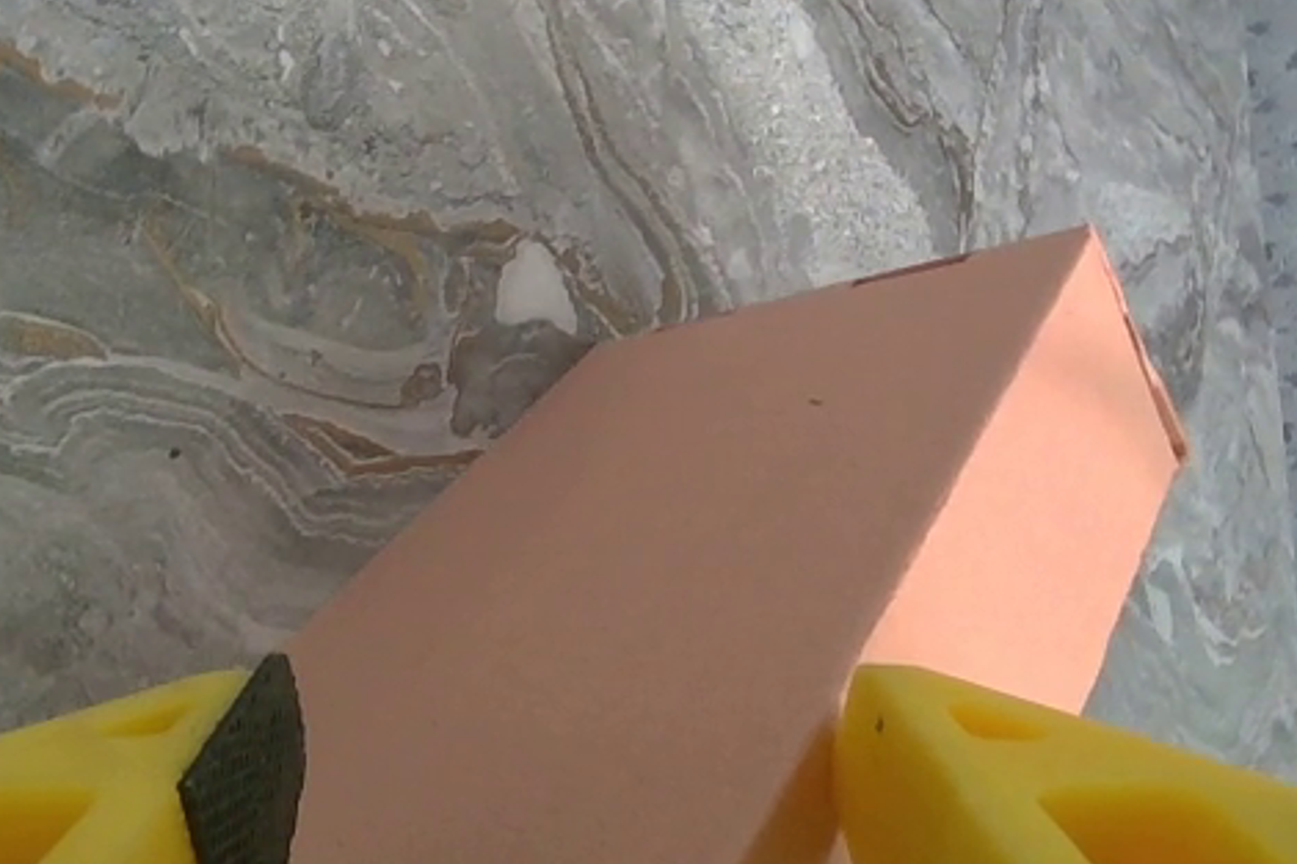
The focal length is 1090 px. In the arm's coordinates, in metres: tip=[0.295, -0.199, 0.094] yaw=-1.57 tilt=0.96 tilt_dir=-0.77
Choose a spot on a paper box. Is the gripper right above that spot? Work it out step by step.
Paper box: at (754, 489)
Spot straight below the gripper: (142, 650)
Error right in the picture ~ 0.044 m
Error up in the picture ~ 0.022 m
Picture right, in the arm's axes = (cos(yaw), sin(yaw)) = (cos(-1.57), sin(-1.57)) = (0.001, -1.000)
Picture up, in the arm's axes = (-sin(yaw), cos(yaw)) = (1.000, 0.001)
Move = error right * picture right + error up * picture up = 0.044 * (0.001, -1.000) + 0.022 * (1.000, 0.001) = (0.022, -0.044) m
Target = tip + move = (0.295, -0.199) + (0.022, -0.044) = (0.317, -0.243) m
Length of the move = sqrt(0.022**2 + (-0.044)**2) = 0.049 m
Lined up (within 0.02 m)? 0.049 >= 0.02, so no
